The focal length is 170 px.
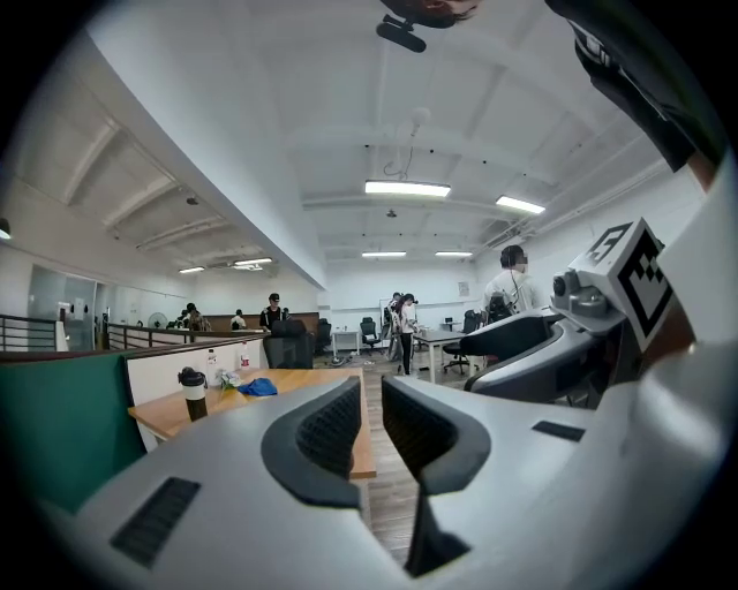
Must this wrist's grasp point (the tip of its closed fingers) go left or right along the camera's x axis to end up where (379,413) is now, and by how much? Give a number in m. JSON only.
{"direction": "right", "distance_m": 0.107}

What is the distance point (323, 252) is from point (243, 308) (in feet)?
10.47

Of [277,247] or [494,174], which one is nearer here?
[277,247]

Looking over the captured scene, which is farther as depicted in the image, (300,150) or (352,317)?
(352,317)

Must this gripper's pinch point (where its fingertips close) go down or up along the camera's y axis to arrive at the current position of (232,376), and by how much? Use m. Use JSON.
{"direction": "down", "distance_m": 0.416}

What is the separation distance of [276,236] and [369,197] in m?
2.00

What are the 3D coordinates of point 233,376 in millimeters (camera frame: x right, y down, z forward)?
(-779, 472, 787)

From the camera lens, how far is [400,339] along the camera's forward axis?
2.91m

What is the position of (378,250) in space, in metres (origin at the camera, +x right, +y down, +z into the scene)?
(0.245, -1.219, 4.784)

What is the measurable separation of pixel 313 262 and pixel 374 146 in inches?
106.93

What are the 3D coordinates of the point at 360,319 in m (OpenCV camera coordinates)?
(-0.306, 0.817, 5.419)

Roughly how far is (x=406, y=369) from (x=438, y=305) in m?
3.28

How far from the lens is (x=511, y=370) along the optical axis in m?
0.09

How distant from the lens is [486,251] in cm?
528.7

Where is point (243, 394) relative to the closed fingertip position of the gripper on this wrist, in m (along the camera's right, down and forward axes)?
(-0.658, 0.467, 0.595)

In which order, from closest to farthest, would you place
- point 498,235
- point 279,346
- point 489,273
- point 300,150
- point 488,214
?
1. point 279,346
2. point 300,150
3. point 488,214
4. point 498,235
5. point 489,273

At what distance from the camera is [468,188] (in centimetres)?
297.6

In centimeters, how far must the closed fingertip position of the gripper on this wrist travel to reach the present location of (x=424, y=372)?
343.5

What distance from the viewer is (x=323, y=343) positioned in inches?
200.53

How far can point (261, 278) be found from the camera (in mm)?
5111

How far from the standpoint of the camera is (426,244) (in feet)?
17.12

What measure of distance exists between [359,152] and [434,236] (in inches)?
135.09

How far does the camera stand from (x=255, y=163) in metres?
1.41

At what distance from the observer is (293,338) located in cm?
164.4

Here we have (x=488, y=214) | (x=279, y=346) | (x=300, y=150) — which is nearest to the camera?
(x=279, y=346)

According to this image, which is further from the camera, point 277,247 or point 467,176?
point 467,176

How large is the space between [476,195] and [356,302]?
4.33 meters
